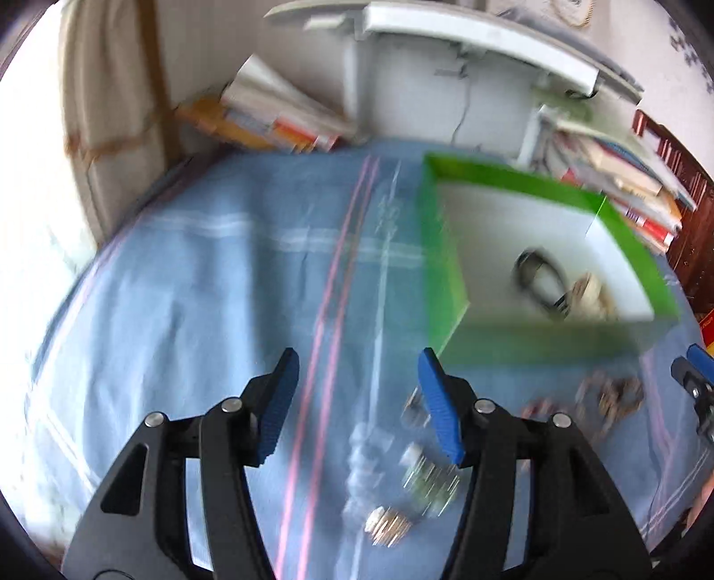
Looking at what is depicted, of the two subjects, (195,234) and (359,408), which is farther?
(195,234)

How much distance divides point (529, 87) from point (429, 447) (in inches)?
24.19

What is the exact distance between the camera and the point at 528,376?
0.586ft

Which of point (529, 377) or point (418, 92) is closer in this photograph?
point (529, 377)

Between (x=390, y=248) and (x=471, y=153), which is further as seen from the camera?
(x=471, y=153)

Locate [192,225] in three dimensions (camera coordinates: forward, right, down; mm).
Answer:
(297, -207, -73)

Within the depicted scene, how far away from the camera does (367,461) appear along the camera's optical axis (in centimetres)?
14.7

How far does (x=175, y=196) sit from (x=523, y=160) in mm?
628

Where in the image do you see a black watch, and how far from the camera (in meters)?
(538,281), 0.242 meters

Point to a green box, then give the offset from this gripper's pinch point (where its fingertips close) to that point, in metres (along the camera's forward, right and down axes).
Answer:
(451,268), offset (0.022, 0.055, -0.043)

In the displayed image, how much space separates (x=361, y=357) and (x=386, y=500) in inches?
4.10

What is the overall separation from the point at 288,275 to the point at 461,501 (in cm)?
23.0

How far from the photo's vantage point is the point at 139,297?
225 mm

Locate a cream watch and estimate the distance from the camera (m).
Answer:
[591,295], 0.185 m

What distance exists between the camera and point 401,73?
40.8 cm

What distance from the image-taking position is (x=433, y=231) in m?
0.210

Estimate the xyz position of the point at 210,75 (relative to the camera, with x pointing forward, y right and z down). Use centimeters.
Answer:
(39.0, -30.8, -43.6)

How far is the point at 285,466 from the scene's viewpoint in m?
0.141

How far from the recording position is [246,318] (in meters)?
0.207

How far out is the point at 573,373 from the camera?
0.575 ft
